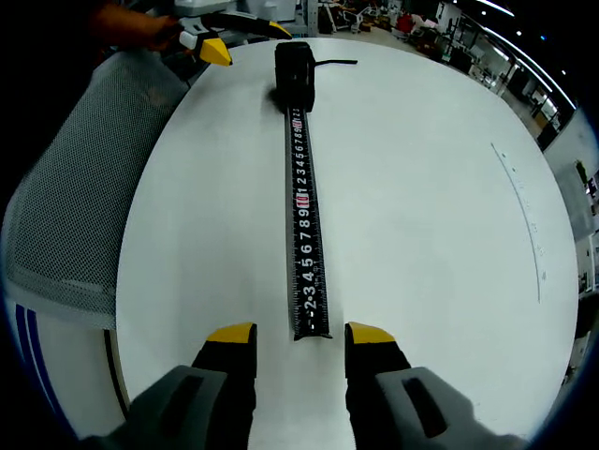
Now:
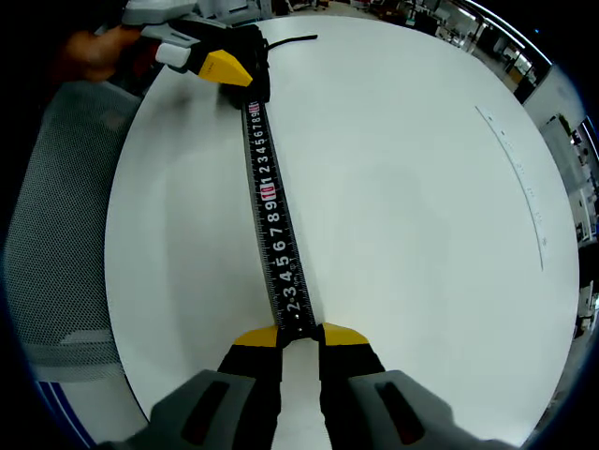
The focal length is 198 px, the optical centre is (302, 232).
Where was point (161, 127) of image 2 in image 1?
[208, 114]
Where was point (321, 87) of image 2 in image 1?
[356, 108]
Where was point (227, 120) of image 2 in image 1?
[272, 121]
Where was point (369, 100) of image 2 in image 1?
[395, 125]
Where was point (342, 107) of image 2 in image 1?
[371, 127]
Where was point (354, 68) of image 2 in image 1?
[386, 96]
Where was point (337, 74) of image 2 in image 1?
[371, 99]
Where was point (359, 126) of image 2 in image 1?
[384, 145]
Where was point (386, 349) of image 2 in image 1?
hidden
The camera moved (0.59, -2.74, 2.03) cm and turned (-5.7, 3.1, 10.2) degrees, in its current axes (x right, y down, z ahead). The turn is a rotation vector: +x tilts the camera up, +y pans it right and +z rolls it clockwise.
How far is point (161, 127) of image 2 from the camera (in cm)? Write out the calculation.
Same point in image 1: (208, 114)
Lens distortion: too large to triangulate
Depth by eye ≈ 17.9 cm
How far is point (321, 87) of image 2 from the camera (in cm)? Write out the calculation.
Same point in image 1: (356, 108)
Lens distortion: too large to triangulate
Depth by eye ≈ 18.2 cm
